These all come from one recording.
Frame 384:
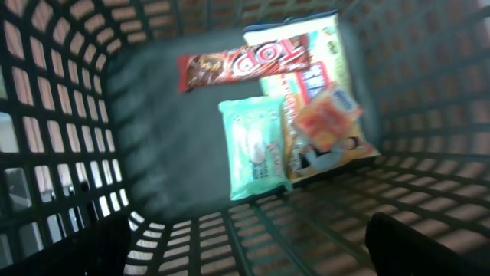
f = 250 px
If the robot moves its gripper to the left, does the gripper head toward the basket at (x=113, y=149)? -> yes
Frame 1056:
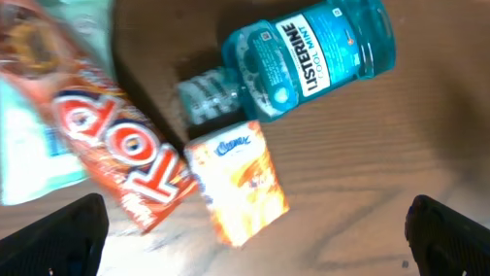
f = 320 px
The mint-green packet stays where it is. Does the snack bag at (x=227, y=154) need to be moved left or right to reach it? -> left
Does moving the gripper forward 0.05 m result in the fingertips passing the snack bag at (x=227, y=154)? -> no
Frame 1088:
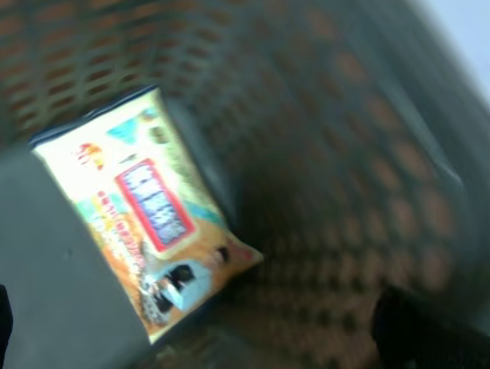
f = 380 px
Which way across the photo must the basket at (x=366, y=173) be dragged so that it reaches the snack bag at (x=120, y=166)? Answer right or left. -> left
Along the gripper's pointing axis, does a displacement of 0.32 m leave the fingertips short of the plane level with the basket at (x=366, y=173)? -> no
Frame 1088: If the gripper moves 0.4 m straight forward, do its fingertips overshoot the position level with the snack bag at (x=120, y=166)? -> yes
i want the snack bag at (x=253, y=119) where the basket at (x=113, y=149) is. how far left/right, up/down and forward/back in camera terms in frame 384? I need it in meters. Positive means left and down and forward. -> 0.162, 0.037, -0.025
